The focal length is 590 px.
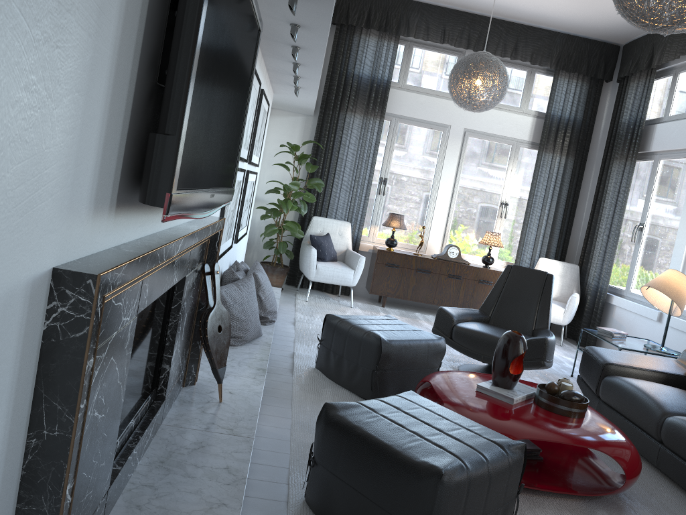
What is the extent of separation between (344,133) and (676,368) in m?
3.93

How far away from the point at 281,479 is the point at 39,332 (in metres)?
1.54

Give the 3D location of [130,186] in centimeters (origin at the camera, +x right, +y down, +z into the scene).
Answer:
(-49, -11, 138)

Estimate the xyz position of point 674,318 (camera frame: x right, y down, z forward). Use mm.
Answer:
(2808, 714, 5021)

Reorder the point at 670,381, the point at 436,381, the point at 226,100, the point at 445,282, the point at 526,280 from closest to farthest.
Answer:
the point at 226,100, the point at 436,381, the point at 670,381, the point at 526,280, the point at 445,282

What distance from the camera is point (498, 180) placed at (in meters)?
6.79

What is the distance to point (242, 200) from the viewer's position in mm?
4142

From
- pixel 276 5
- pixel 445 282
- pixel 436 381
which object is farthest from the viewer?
pixel 445 282

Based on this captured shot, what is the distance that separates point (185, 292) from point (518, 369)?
1704 millimetres

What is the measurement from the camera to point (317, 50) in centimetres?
336

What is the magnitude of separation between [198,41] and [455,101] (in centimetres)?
420

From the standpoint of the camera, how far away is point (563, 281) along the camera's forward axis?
6.51 metres

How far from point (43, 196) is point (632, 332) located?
5.79 metres

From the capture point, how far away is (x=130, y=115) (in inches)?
50.4

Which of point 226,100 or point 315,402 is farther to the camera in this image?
point 315,402

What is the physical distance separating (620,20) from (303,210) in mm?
3667

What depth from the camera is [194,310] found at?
8.39 ft

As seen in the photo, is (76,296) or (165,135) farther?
(165,135)

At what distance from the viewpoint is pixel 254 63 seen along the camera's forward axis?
7.64ft

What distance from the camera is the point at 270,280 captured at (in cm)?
605

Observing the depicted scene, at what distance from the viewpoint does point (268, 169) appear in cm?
657

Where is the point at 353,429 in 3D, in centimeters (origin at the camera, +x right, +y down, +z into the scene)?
(4, 66, 201)

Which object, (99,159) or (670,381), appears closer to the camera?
(99,159)
